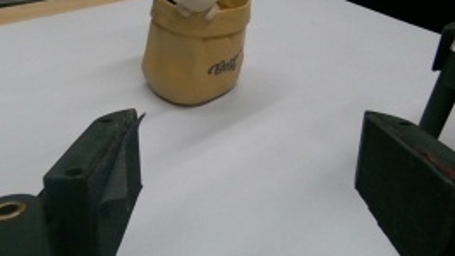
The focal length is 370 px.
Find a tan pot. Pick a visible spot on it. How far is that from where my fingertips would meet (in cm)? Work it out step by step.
Where the fingertips would meet: pixel (245, 143), depth ≈ 11.4 cm
Tan pot: pixel (193, 52), depth ≈ 27.0 cm
Ahead = object depth - fingertip depth = 27.0 - 11.4 = 15.6 cm
Right of the fingertips ≈ -2.4 cm
Down from the fingertips ≈ -5.6 cm
Straight-line distance = sqrt(ahead^2 + right^2 + down^2) = sqrt(15.6^2 + (-2.4)^2 + (-5.6)^2) = 16.7 cm
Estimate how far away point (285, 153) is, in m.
0.27
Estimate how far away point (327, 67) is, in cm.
37.9
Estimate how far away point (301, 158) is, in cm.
26.3
